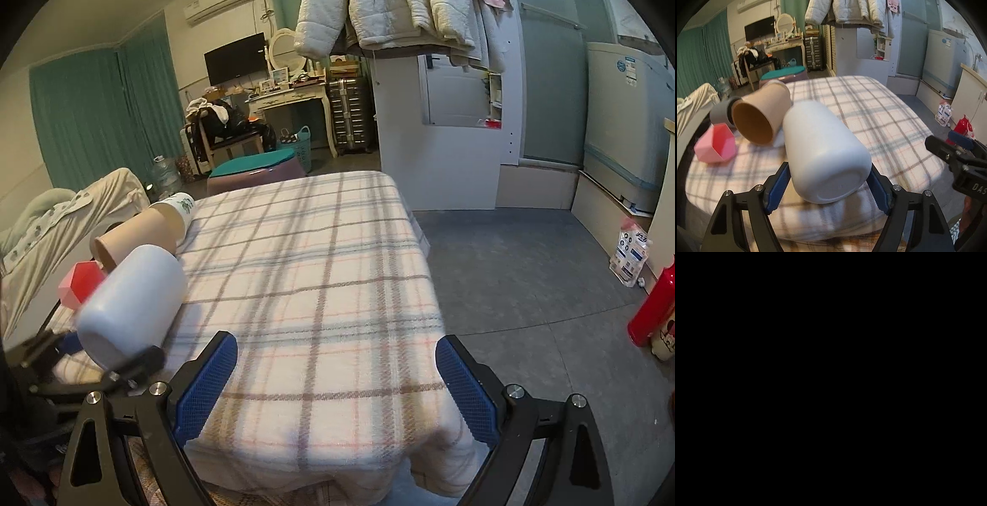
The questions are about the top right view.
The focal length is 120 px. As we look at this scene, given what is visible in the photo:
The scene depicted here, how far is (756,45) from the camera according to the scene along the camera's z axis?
1.661 m

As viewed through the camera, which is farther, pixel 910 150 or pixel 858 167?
pixel 910 150

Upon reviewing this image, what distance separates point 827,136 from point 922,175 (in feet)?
0.504

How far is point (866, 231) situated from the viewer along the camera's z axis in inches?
3.55

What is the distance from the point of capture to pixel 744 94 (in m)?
1.678

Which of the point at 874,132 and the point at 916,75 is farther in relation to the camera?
the point at 916,75

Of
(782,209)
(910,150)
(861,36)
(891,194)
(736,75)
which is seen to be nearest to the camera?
(891,194)

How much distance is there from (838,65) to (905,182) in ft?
3.782

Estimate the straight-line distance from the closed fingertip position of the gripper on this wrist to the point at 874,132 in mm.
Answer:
105

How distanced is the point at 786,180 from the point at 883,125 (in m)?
0.184

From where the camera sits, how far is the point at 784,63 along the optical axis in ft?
5.453

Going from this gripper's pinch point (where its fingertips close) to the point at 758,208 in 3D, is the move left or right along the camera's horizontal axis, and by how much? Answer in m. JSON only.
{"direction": "left", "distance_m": 0.041}

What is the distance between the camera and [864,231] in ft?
0.297

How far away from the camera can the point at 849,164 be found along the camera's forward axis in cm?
7.7

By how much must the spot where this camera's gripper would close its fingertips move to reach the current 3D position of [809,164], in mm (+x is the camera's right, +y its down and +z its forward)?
(-11, -14, -55)

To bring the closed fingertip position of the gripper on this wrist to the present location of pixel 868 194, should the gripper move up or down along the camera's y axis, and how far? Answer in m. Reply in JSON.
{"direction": "down", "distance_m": 0.037}

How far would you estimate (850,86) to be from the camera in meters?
0.317

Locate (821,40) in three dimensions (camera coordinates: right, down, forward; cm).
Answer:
(-11.0, -168.7, 169.3)

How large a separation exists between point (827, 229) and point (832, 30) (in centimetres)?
184.9

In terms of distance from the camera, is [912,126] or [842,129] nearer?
[842,129]

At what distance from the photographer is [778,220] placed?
0.100 meters

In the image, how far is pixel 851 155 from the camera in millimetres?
78

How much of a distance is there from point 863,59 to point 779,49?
1.609 meters

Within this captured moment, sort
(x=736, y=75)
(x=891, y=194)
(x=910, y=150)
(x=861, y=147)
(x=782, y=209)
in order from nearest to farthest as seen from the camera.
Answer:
(x=891, y=194) < (x=861, y=147) < (x=782, y=209) < (x=910, y=150) < (x=736, y=75)

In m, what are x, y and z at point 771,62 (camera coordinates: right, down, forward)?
(-0.772, -0.961, 1.309)

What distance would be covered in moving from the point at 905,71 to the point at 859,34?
2.434ft

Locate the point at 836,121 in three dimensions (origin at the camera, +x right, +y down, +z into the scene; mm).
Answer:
(8, -10, 110)
